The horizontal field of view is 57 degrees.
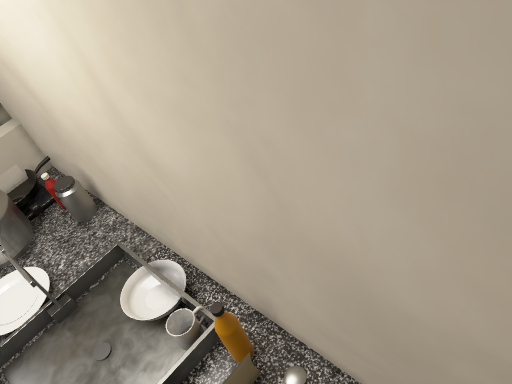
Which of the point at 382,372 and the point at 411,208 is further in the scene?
the point at 382,372

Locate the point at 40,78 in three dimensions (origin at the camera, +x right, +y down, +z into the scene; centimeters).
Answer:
(-60.6, -31.9, 132.6)

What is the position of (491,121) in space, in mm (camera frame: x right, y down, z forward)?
(202, -60, 403)

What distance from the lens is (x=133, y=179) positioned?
53.73 inches

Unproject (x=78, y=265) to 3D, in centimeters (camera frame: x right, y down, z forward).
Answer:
(-64.8, 26.8, 172.0)

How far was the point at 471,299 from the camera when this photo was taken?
600 mm

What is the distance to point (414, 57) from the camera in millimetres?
414

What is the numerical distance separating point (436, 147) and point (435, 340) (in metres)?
0.405

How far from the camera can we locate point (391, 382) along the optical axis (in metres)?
1.010

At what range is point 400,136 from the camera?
19.35 inches

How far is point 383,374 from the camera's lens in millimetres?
1011

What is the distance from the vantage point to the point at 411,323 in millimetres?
760

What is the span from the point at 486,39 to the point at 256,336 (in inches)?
44.09

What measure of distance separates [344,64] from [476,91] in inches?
5.29

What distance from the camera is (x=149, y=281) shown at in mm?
1558

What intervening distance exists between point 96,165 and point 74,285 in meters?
0.409

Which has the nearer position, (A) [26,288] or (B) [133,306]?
(B) [133,306]

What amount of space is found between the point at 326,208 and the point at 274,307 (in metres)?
0.615

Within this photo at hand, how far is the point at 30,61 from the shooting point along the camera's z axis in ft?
4.198

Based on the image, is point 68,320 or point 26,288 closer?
point 68,320

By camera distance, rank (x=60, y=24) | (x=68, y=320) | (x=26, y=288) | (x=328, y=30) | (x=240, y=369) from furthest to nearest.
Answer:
1. (x=26, y=288)
2. (x=68, y=320)
3. (x=240, y=369)
4. (x=60, y=24)
5. (x=328, y=30)

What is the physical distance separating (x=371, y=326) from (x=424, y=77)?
1.918 feet

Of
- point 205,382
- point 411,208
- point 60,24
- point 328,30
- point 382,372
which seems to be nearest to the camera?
point 328,30
